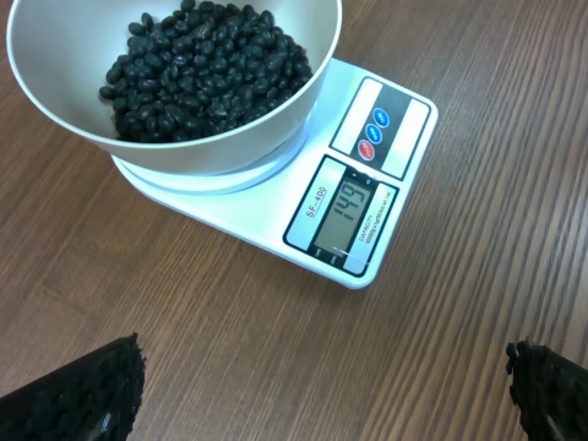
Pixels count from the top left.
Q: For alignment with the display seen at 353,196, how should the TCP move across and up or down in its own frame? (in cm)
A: Right 1.1cm, down 2.9cm
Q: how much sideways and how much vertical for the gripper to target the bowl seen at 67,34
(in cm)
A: Left 15.7cm, up 6.9cm
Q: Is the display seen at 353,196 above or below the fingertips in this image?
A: Above
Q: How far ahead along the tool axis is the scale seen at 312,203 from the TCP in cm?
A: 16.5cm
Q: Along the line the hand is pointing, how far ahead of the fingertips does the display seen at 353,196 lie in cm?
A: 17.3cm
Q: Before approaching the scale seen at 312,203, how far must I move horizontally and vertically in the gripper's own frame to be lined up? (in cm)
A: Left 1.5cm, down 3.1cm
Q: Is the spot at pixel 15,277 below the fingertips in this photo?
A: No
